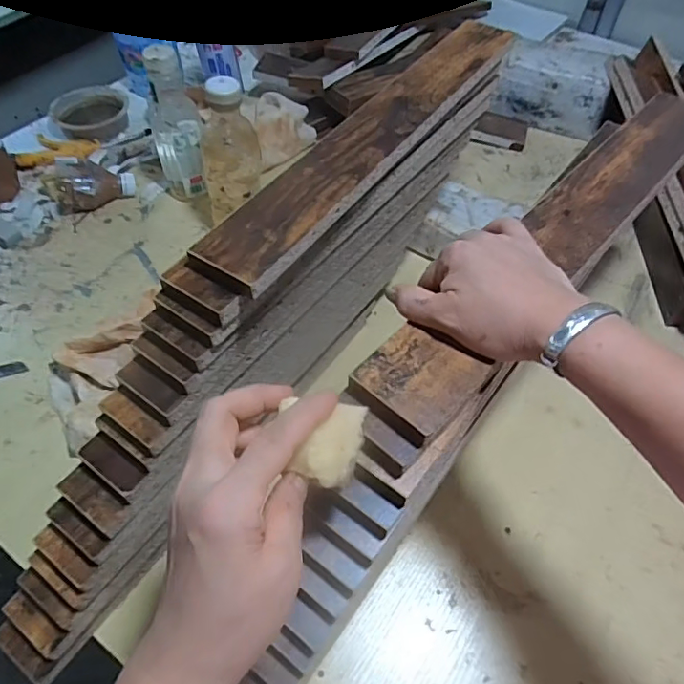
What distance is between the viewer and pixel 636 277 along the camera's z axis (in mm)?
722

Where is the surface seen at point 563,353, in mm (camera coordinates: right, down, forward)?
(121, 7, 291)

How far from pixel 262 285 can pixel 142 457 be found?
0.160 metres

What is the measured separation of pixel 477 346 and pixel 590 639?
12.67 inches

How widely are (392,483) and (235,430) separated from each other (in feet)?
0.325

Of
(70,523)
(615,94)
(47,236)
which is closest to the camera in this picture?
(70,523)

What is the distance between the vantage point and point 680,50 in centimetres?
108.8

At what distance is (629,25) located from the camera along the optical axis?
1.124m

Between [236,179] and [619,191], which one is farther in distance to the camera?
[236,179]

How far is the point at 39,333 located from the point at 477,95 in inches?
22.60

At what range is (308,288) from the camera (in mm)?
473

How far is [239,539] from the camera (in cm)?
23.6

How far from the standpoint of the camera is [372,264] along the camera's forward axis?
577mm

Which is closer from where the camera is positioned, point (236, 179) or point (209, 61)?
point (236, 179)

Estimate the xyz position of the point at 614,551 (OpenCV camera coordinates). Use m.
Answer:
(0.256, 0.197, 0.501)

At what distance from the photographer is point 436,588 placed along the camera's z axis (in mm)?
485

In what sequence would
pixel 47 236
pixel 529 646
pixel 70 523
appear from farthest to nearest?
pixel 47 236 → pixel 529 646 → pixel 70 523

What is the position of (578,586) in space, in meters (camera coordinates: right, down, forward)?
(0.217, 0.224, 0.490)

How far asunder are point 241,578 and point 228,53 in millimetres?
916

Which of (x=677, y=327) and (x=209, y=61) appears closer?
(x=677, y=327)

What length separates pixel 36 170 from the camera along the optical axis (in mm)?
847

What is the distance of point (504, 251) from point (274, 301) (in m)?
0.185

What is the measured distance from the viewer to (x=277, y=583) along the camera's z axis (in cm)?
24.4
